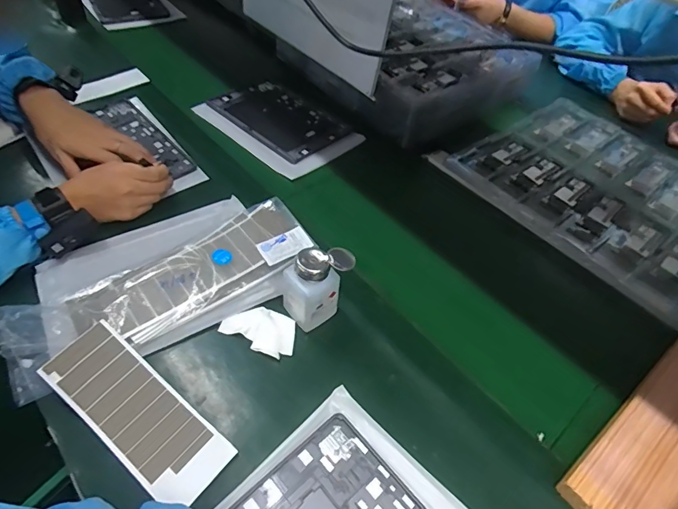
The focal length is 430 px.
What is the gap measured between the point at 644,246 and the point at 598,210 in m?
0.092

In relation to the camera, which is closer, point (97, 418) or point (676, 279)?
point (97, 418)

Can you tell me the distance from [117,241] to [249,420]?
0.319m

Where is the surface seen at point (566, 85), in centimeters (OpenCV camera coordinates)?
(57.7, -42.9, 109.4)

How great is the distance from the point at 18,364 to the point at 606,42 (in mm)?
1369

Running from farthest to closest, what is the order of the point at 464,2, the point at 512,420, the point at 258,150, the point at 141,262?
1. the point at 464,2
2. the point at 258,150
3. the point at 141,262
4. the point at 512,420

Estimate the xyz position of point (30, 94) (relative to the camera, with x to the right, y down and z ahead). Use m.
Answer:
(-0.466, -0.241, 0.651)

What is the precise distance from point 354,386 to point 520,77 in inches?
30.25

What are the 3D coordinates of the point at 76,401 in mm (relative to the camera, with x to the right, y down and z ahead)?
(-281, 157, 462)

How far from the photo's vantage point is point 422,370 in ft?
1.702

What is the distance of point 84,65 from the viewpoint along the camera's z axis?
102.0cm

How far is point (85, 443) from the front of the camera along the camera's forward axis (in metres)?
0.446

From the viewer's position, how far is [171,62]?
1255 millimetres

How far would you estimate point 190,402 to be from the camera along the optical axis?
478 mm

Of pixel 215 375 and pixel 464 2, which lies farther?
pixel 464 2

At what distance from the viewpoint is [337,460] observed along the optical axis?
1.466 ft

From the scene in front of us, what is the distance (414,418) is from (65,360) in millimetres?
389

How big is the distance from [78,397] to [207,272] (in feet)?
0.635

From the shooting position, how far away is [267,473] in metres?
0.436

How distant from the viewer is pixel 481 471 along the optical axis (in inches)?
17.90

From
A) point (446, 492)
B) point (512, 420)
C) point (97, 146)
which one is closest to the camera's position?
point (446, 492)

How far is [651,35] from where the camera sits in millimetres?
1052
